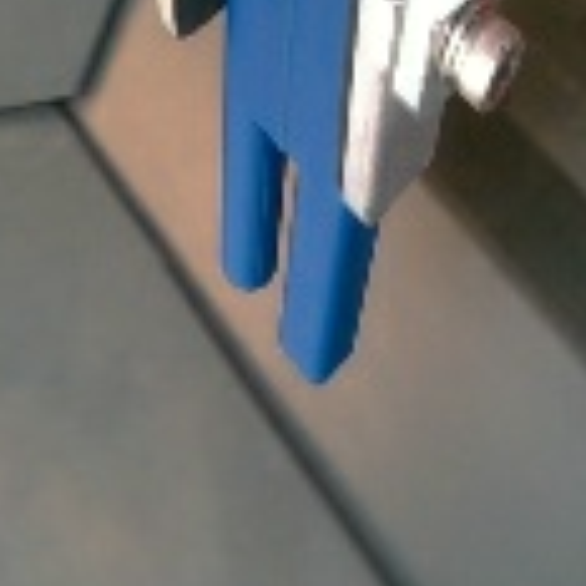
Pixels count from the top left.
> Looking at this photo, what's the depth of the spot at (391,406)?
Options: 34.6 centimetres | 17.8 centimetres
34.6 centimetres
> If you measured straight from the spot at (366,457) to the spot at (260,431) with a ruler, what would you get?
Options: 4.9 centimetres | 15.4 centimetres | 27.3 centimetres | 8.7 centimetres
4.9 centimetres
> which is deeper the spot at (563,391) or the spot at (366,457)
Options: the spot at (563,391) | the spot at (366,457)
the spot at (366,457)
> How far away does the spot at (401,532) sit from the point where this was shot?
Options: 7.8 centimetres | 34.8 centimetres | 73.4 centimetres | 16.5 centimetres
34.8 centimetres
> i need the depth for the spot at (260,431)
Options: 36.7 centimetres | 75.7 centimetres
36.7 centimetres
